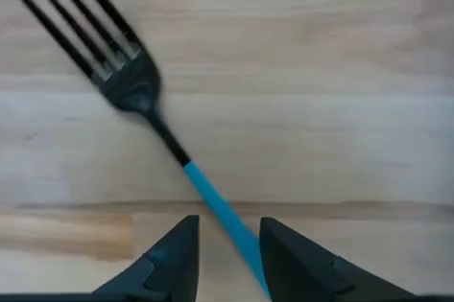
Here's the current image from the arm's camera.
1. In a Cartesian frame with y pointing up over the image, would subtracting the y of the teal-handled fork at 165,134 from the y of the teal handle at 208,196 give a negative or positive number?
negative
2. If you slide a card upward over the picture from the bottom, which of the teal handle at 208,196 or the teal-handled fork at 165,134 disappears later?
the teal-handled fork
